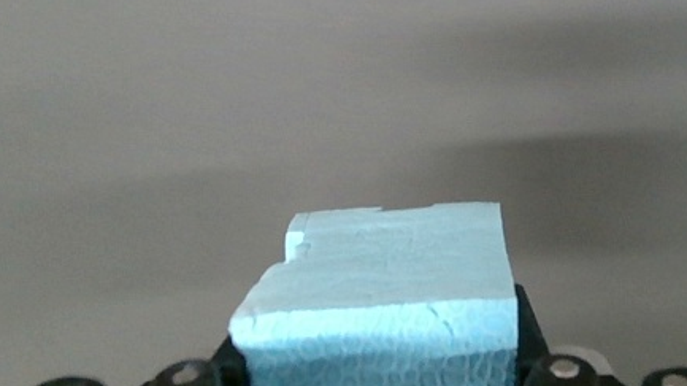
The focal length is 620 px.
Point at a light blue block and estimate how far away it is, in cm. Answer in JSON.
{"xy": [376, 339], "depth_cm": 12.1}
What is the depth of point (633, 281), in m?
0.350
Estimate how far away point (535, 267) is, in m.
0.350
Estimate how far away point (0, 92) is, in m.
0.333
